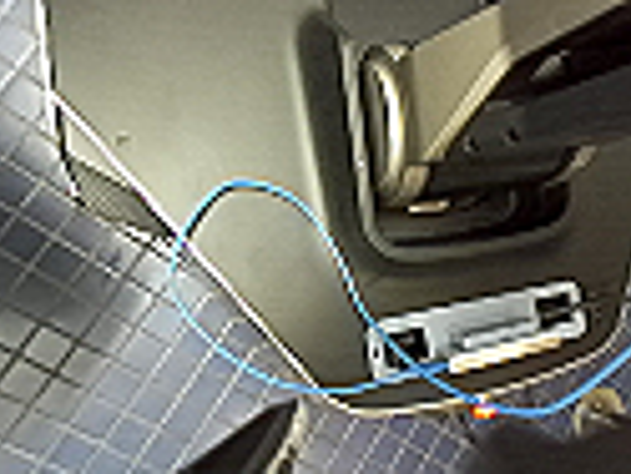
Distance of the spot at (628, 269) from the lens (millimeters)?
445
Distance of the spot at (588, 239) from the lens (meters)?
0.434
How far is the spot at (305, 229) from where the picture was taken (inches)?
15.1
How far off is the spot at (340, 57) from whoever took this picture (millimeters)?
370
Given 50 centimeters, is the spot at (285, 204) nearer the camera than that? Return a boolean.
True
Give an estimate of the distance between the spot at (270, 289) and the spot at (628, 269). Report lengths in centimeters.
37.1
